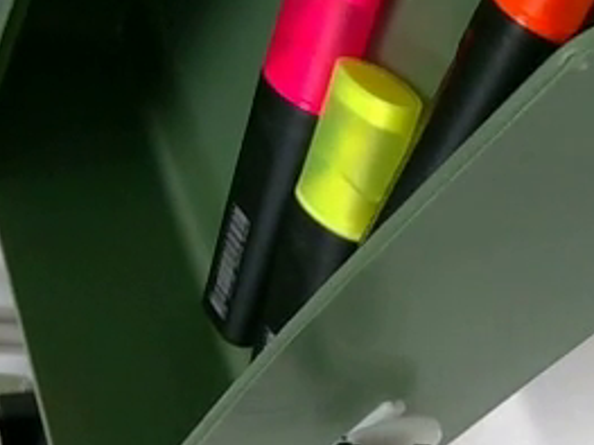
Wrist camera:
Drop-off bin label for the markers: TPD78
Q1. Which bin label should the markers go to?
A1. The markers should go to the bin labelled TPD78.

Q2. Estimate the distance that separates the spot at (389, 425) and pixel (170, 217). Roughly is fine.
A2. 15 cm

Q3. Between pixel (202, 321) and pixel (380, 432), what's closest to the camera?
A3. Pixel (380, 432)

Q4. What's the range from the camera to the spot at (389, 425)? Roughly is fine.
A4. 14 cm

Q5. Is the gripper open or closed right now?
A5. I can't tell, since no gripper fingers are clearly visible in this view.

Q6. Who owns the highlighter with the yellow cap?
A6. The photo doesn't show who owns it, so I can't tell.

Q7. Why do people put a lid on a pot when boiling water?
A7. A lid traps heat and steam, so the water boils faster.

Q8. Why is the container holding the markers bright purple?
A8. It isn't purple, the container is a dull green.

